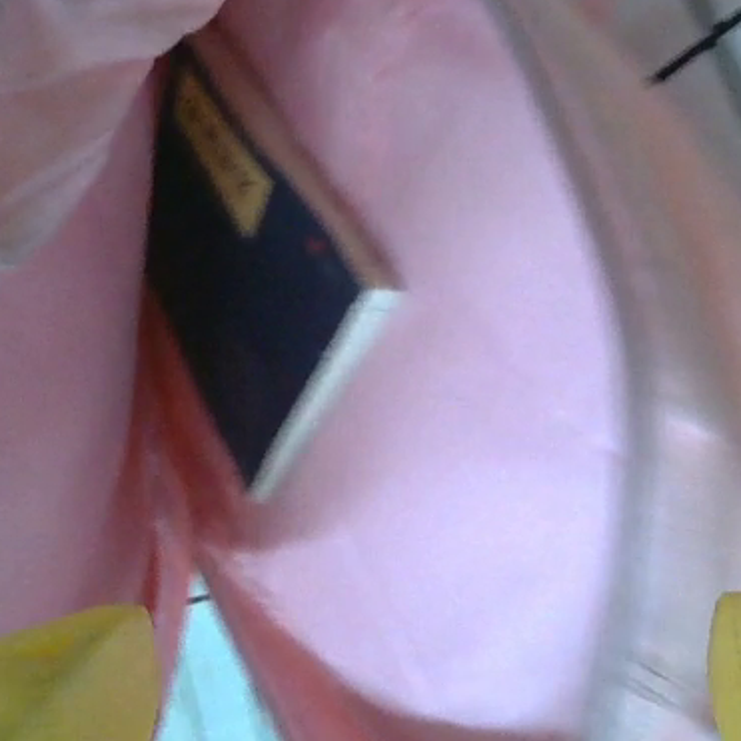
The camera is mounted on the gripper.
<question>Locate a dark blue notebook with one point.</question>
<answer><260, 292></answer>
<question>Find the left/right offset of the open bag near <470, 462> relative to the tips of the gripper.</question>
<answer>0.018 m to the right.</answer>
